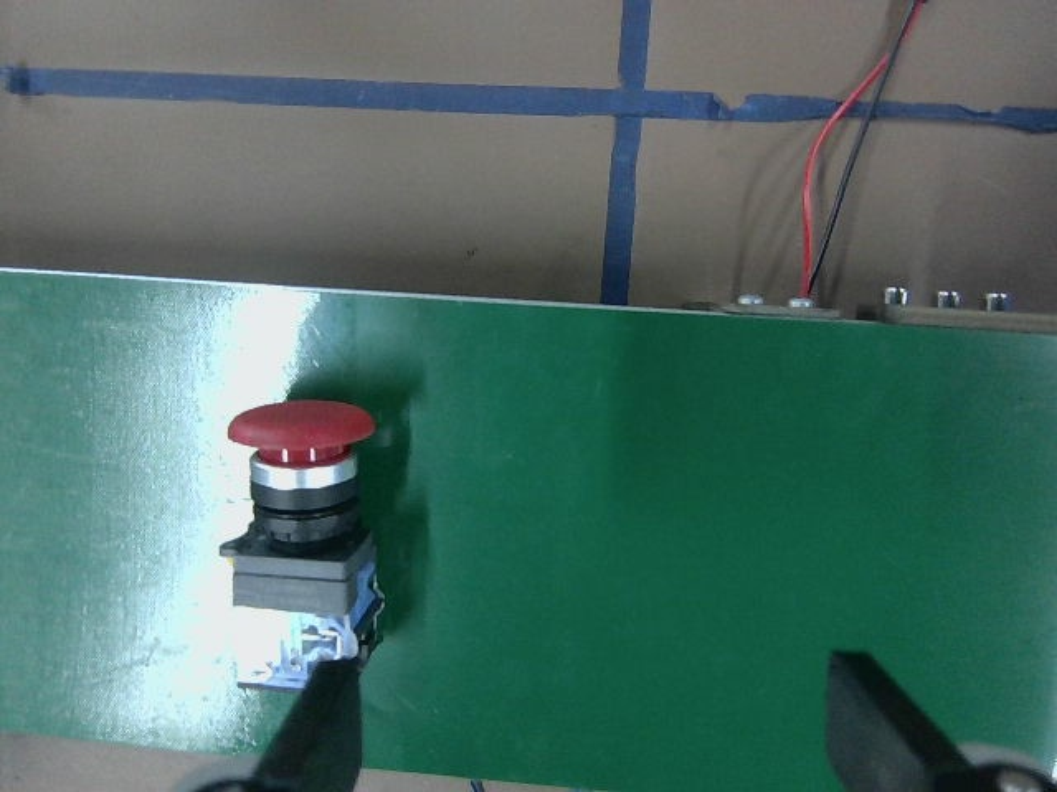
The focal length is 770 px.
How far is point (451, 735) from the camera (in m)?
0.241
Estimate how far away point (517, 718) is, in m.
0.239
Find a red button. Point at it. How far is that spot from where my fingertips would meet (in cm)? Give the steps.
Where the fingertips would meet: pixel (588, 672), depth ≈ 16.0 cm
Red button: pixel (306, 433), depth ≈ 20.1 cm
Ahead = object depth - fingertip depth = 20.1 - 16.0 = 4.1 cm
Right of the fingertips ≈ -7.1 cm
Down from the fingertips ≈ -4.8 cm
Total distance = √(ahead² + right² + down²) = √(4.1² + (-7.1)² + (-4.8)²) = 9.5 cm
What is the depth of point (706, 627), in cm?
23.2
